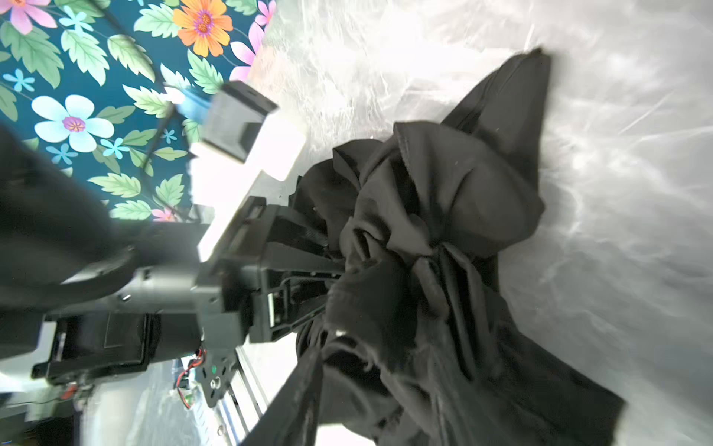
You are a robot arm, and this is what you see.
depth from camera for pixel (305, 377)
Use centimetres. 7.4
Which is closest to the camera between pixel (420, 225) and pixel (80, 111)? pixel (420, 225)
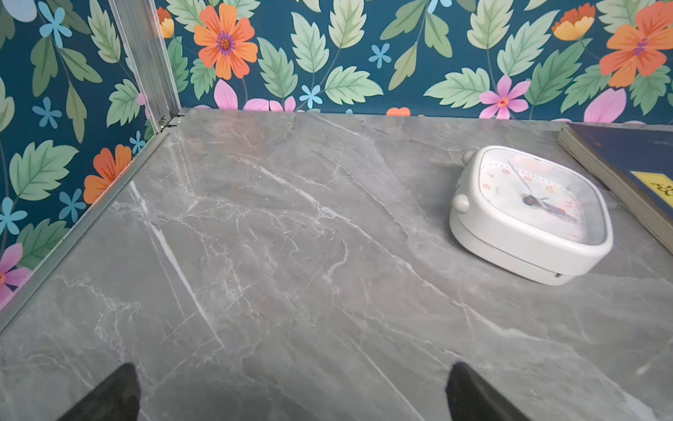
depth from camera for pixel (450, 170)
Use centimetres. 33.1
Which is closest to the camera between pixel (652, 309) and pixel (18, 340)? pixel (18, 340)
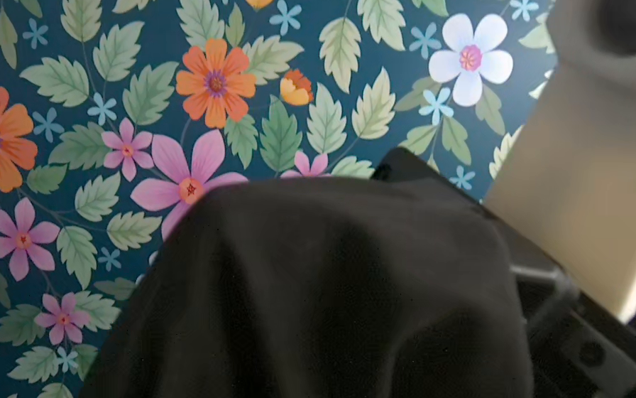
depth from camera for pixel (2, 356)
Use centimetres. 57.1
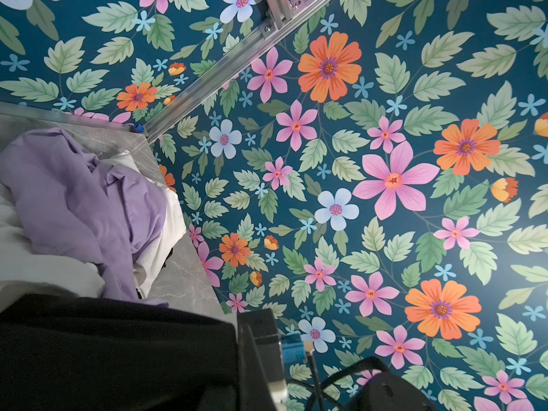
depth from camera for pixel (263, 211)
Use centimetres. 56.8
